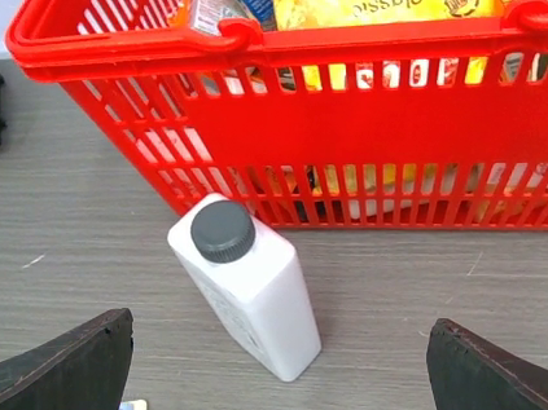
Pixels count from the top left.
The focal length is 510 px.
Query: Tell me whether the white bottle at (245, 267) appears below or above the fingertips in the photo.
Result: above
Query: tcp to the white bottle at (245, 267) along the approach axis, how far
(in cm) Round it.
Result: around 10 cm
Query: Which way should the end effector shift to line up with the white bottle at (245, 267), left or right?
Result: left
